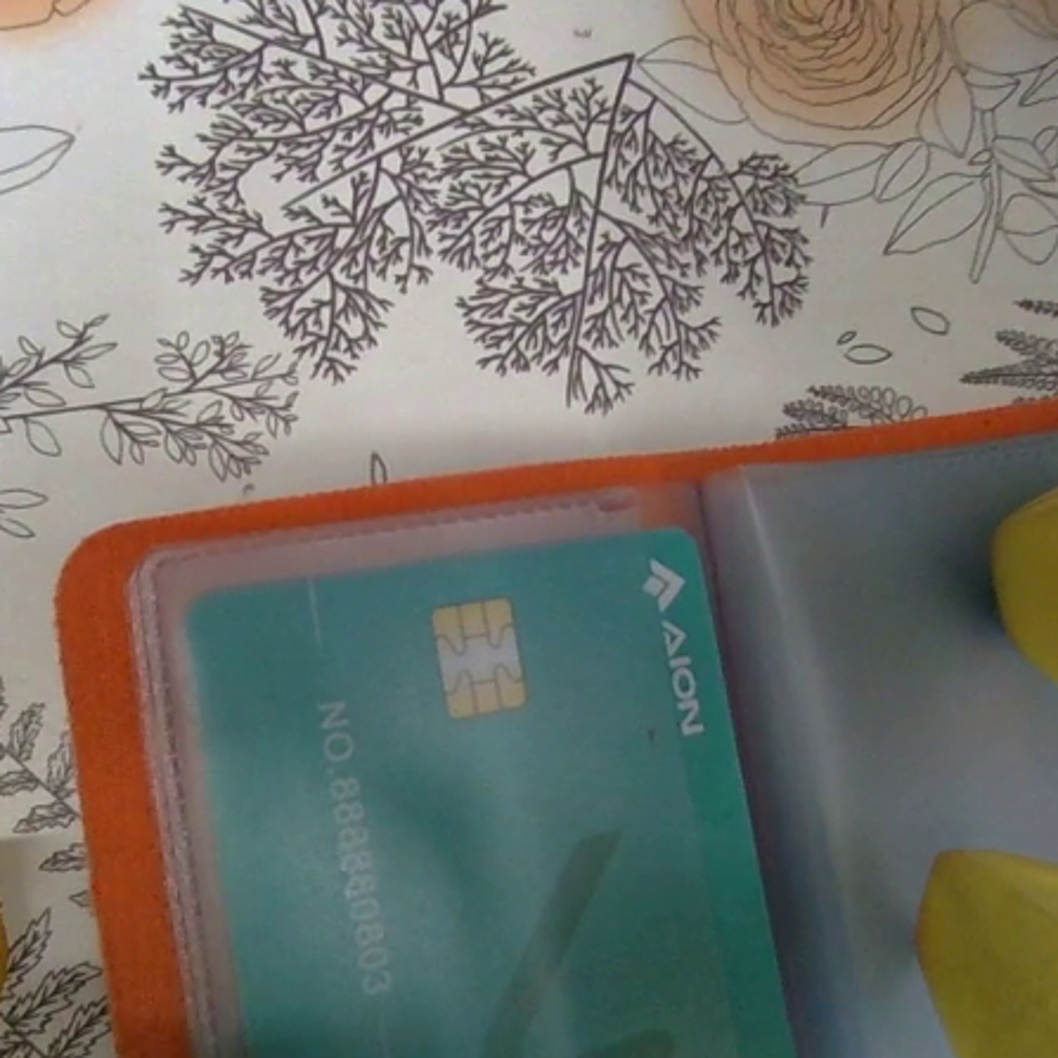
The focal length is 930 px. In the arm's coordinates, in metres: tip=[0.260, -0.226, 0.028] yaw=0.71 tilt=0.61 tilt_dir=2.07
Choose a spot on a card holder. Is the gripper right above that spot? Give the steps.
Card holder: pixel (846, 543)
Going straight down, the gripper lands at: (458, 906)
Offset right in the picture ~ 0.045 m
Offset up in the picture ~ 0.038 m
Picture right, in the arm's axes = (cos(yaw), sin(yaw)) = (cos(0.71), sin(0.71)) = (0.758, 0.652)
Picture up, in the arm's axes = (-sin(yaw), cos(yaw)) = (-0.652, 0.758)
Move = offset right * picture right + offset up * picture up = 0.045 * (0.758, 0.652) + 0.038 * (-0.652, 0.758) = (0.009, 0.058) m
New position = tip + move = (0.260, -0.226) + (0.009, 0.058) = (0.269, -0.168) m
Length of the move = sqrt(0.009**2 + 0.058**2) = 0.059 m
Lined up (within 0.02 m)? 0.059 >= 0.02, so no
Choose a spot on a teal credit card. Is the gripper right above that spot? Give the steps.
Teal credit card: pixel (498, 929)
Going straight down, the gripper lands at: (458, 906)
Offset right in the picture ~ 0.003 m
Offset up in the picture ~ -0.001 m
Picture right, in the arm's axes = (cos(yaw), sin(yaw)) = (cos(0.71), sin(0.71)) = (0.758, 0.652)
Picture up, in the arm's axes = (-sin(yaw), cos(yaw)) = (-0.652, 0.758)
Move = offset right * picture right + offset up * picture up = 0.003 * (0.758, 0.652) + (-0.001) * (-0.652, 0.758) = (0.003, 0.001) m
New position = tip + move = (0.260, -0.226) + (0.003, 0.001) = (0.263, -0.225) m
Length of the move = sqrt(0.003**2 + 0.001**2) = 0.003 m
Lined up (within 0.02 m)? 0.003 < 0.02, so yes
